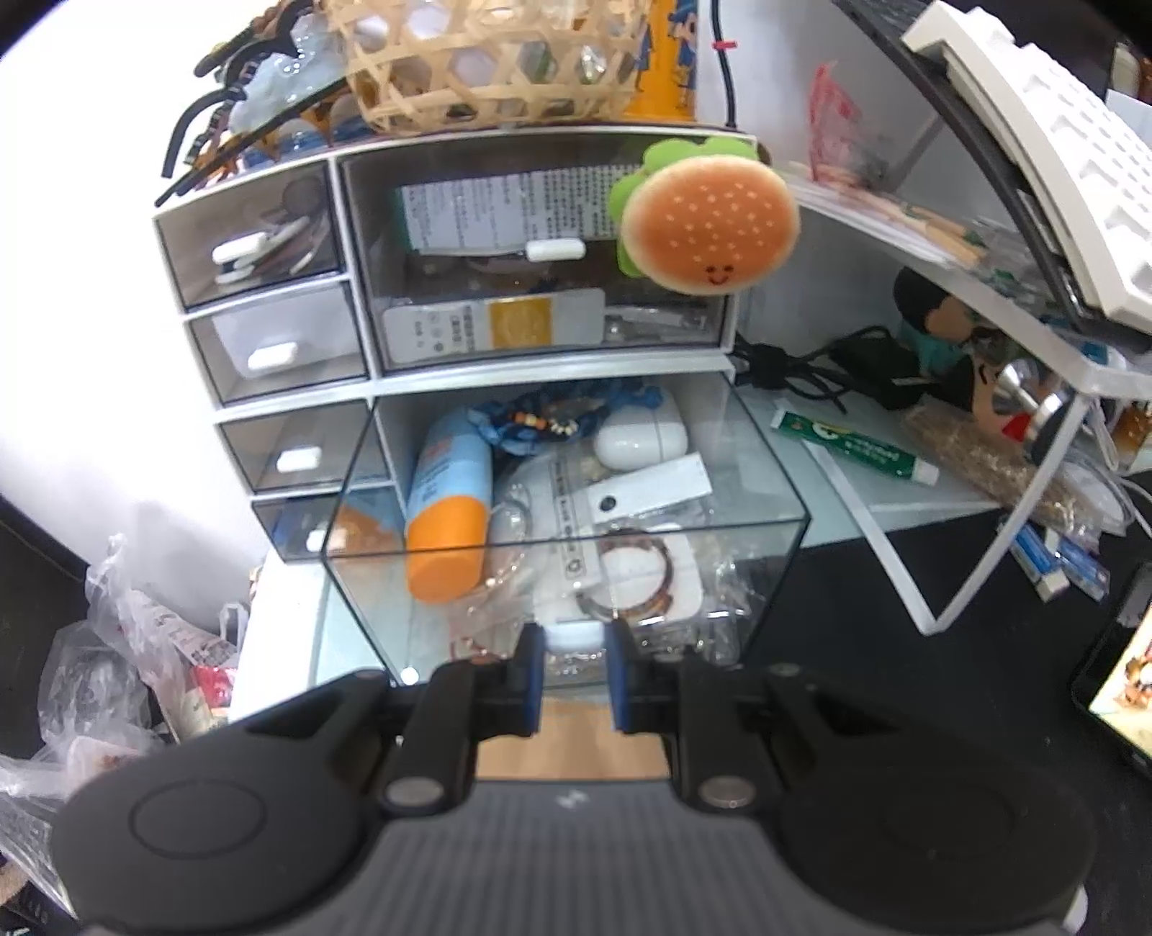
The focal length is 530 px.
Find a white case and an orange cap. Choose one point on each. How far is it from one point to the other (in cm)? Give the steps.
White case: at (639, 440), depth ~ 21.8 cm
Orange cap: at (448, 519), depth ~ 19.9 cm
Offset in the image plane ~ 8.2 cm
Depth offset = 21.8 - 19.9 = 1.9 cm
Total distance = sqrt(offset in the image plane**2 + depth offset**2) = sqrt(8.2**2 + 1.9**2) = 8.4 cm
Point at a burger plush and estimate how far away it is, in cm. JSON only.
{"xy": [710, 220], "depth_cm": 13.8}
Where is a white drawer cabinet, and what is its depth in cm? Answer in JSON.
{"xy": [728, 339], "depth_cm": 20.3}
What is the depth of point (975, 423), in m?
0.278
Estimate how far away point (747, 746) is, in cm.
6.9
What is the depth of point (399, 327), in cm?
18.1
